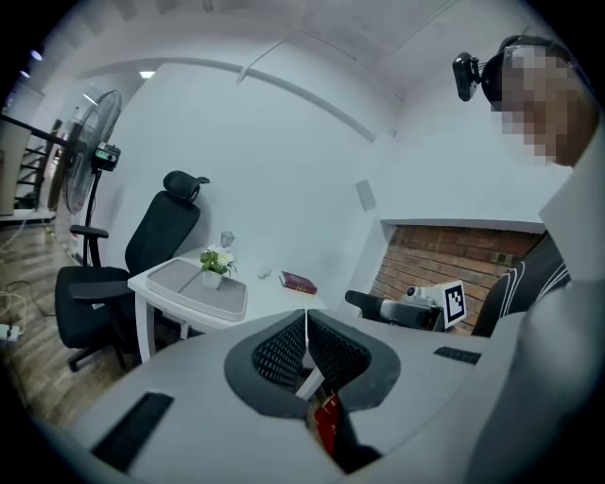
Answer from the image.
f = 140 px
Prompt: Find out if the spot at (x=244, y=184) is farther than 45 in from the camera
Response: no

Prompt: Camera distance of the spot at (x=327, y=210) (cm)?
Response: I'd say 100.8 cm.

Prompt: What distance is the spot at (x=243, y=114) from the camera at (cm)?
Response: Roughly 76.9 cm from the viewpoint.

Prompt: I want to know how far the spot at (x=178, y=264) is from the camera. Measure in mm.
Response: I'd estimate 435 mm.

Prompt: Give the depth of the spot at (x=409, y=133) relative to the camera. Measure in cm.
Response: Somewhere near 88.2 cm.

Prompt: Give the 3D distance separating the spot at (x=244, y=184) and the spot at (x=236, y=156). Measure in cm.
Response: About 20.6 cm, straight-line.

